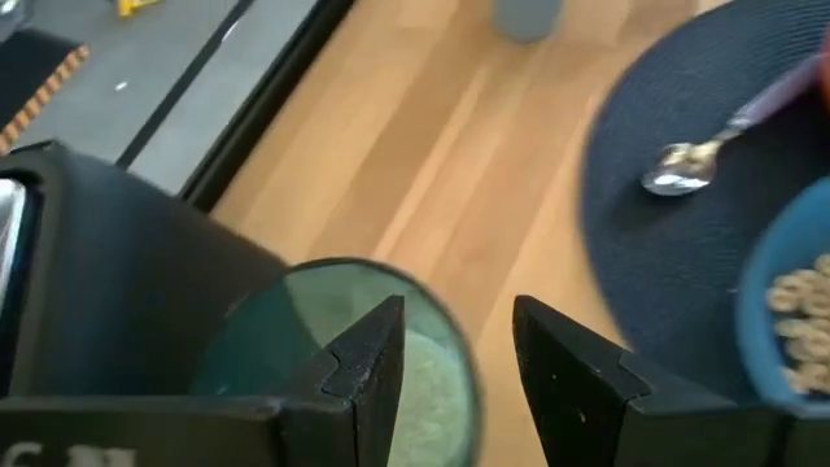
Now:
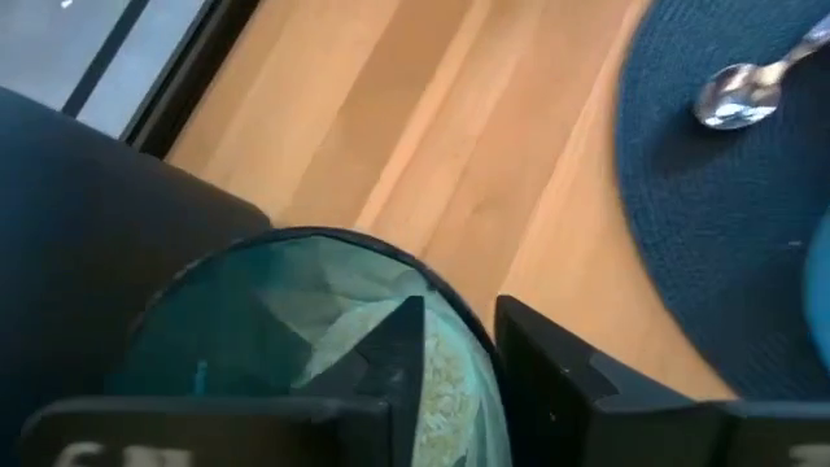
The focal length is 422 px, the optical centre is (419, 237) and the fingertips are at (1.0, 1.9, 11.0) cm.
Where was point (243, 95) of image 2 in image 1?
[274, 167]
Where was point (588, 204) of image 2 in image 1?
[559, 258]
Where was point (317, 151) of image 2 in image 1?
[332, 214]
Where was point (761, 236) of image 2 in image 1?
[706, 285]
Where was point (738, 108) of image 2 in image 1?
[679, 178]
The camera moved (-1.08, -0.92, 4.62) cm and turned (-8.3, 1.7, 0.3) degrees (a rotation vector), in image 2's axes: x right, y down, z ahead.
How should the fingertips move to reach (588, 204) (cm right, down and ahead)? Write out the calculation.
In image 1: (559, 258)
Lens distortion: small
With the camera's turn undone = (559, 258) rotated by (8.3, -1.7, -0.3) degrees = (546, 196)
Parallax in x = 546 - 588 = -42 px
Pixels from centre = 546 - 419 = 127 px
Depth = (focal length · move right - pixels from centre · move ahead) / parallax = (422 · (-1.08) - 127 · 4.62) / (-42) = (-455.76 - 586.74) / (-42) = -1042.5 / (-42) = 24.8 cm
Right of the camera = (x - centre x) · depth / focal length = (588 - 419) · 24.8 / 422 = 9.9 cm
Down from the camera = (y - centre y) · depth / focal length = (204 - 237) · 24.8 / 422 = -1.9 cm
Offset = (right, down, depth) - fingertips = (9.9, -1.9, 24.8) - (1.0, 1.9, 11.0) = (8.9, -3.8, 13.8) cm
Would the fingertips close on that exact spot? no
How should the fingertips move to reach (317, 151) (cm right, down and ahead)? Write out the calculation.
In image 1: (332, 214)
Lens distortion: small
With the camera's turn undone = (332, 214) rotated by (8.3, -1.7, -0.3) degrees = (317, 152)
Parallax in y = 152 - 151 = 1 px, too small to triangulate
Depth by eye ≈ 27.2 cm
Right of the camera = (x - centre x) · depth / focal length = (317 - 419) · 27.2 / 422 = -6.6 cm
Down from the camera = (y - centre y) · depth / focal length = (151 - 237) · 27.2 / 422 = -5.5 cm
Offset = (right, down, depth) - fingertips = (-6.6, -5.5, 27.2) - (1.0, 1.9, 11.0) = (-7.6, -7.4, 16.2) cm
Would the fingertips close on that exact spot? no
